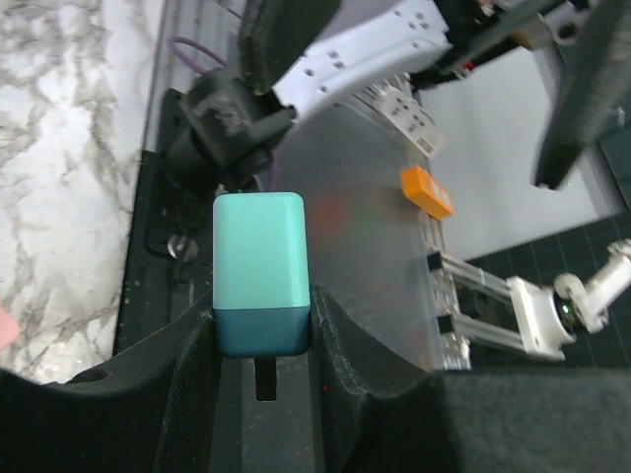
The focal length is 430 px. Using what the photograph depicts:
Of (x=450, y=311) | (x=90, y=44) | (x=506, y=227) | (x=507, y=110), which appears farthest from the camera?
(x=507, y=110)

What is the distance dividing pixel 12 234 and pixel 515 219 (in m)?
2.14

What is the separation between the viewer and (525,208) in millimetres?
2081

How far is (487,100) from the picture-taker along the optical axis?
233.7 centimetres

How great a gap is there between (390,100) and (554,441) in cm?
81.3

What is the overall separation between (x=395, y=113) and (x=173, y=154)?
1.665 feet

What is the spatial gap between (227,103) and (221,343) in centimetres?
26.4

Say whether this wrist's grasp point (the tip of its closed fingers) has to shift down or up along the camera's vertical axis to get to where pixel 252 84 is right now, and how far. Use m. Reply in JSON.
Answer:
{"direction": "up", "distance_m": 0.057}

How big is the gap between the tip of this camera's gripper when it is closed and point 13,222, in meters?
0.27

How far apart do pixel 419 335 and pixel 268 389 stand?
1.864ft

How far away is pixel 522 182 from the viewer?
2118 mm

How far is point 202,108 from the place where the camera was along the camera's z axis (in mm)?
339

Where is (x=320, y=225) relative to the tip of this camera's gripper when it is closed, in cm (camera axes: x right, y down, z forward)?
(2.3, -3.5, 43.1)

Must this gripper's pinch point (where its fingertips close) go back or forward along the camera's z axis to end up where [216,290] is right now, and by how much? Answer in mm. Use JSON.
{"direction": "back", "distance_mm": 32}

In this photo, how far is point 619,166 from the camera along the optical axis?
6.146ft

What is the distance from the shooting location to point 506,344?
2.665 feet

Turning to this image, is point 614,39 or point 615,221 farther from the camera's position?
point 615,221

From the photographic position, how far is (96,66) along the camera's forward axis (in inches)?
16.38

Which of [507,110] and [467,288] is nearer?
[467,288]

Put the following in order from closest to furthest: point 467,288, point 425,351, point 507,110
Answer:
point 425,351 → point 467,288 → point 507,110

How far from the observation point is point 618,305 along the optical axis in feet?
5.65

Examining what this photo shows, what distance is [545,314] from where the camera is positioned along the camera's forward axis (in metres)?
0.86

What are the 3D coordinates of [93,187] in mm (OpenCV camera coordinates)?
(-199, -44, 369)

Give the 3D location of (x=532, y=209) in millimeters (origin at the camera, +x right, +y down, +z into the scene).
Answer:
(1012, -126, 2058)

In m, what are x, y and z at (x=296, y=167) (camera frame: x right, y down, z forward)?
(-0.027, -0.095, 0.586)

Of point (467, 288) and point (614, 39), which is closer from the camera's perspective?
point (614, 39)

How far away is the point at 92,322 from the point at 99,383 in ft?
1.00
